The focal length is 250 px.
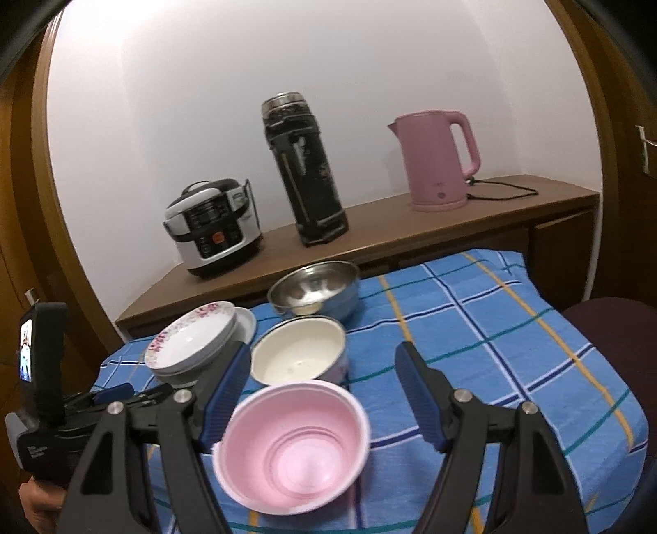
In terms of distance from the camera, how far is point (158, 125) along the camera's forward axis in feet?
2.128

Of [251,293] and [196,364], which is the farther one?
[251,293]

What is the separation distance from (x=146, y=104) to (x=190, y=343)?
36.26 inches

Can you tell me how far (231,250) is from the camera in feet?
1.724

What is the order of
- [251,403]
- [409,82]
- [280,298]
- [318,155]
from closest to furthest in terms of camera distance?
[251,403] → [280,298] → [318,155] → [409,82]

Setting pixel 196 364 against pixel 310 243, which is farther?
pixel 310 243

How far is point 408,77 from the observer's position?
587mm

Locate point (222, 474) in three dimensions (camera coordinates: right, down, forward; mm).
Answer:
(-71, 140, 131)

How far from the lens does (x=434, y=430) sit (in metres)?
0.064

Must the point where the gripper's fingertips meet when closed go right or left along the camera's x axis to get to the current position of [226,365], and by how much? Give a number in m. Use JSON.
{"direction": "left", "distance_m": 0.039}

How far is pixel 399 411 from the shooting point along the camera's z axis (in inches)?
7.52

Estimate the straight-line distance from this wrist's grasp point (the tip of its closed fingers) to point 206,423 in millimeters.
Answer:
75

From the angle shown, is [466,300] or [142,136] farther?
[142,136]

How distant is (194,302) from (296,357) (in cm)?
30.5

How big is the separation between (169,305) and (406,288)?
482 mm

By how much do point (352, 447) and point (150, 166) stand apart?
1027 millimetres

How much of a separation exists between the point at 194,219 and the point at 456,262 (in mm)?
518

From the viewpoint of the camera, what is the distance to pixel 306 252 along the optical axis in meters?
0.497

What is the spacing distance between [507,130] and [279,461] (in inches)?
44.53

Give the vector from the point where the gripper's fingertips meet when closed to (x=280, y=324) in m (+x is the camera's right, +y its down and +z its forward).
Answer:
(-0.048, 0.015, 0.160)

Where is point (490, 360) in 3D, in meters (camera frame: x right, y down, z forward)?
(0.170, 0.079, 0.199)

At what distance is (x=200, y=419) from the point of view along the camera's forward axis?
6.4 cm

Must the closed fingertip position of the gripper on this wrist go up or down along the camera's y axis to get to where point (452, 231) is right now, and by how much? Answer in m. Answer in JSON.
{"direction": "up", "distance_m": 0.127}

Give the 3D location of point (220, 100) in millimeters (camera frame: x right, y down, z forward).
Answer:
(-334, -601, 631)

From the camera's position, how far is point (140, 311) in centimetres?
51.4

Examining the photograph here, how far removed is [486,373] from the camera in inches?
7.42

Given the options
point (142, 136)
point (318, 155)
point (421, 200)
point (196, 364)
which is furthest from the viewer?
point (142, 136)
